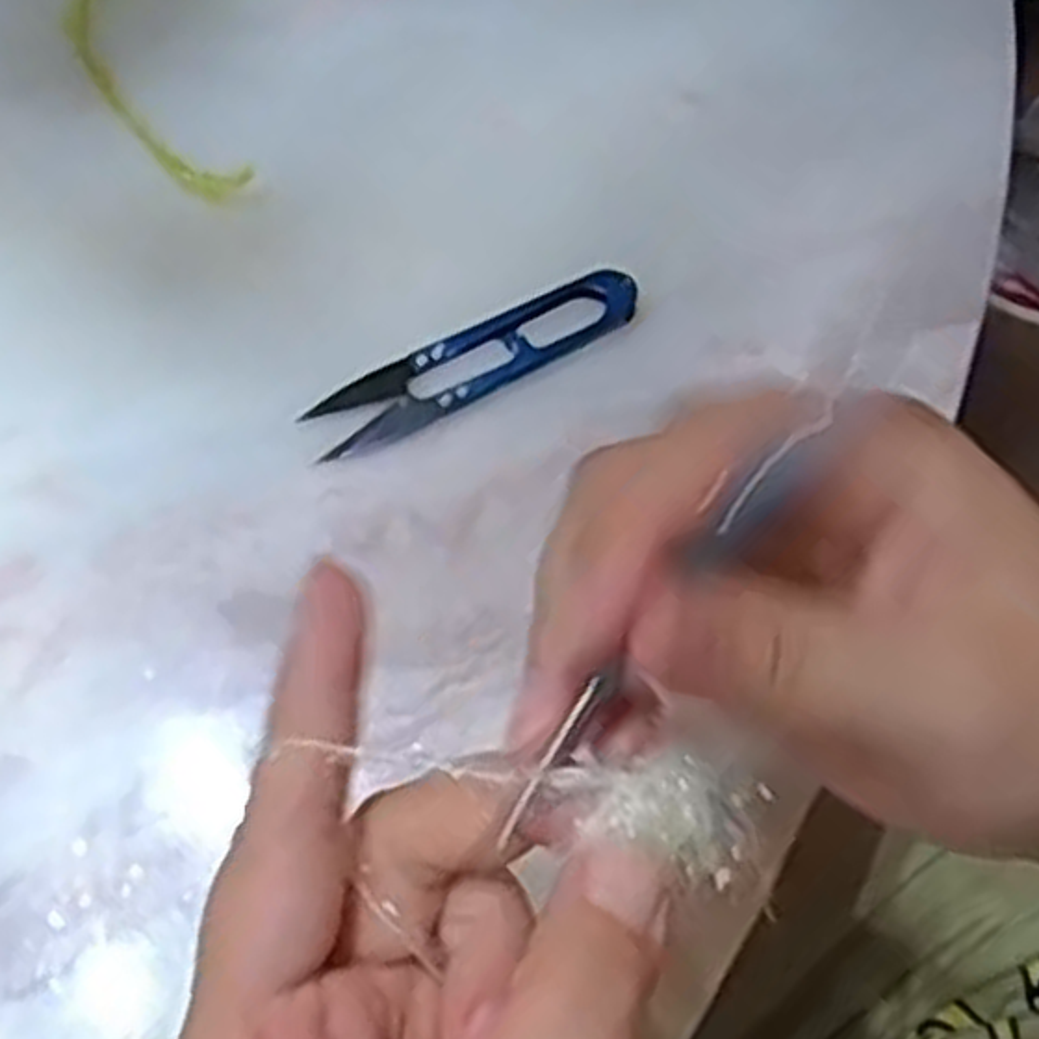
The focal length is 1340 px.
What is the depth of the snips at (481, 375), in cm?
38.4
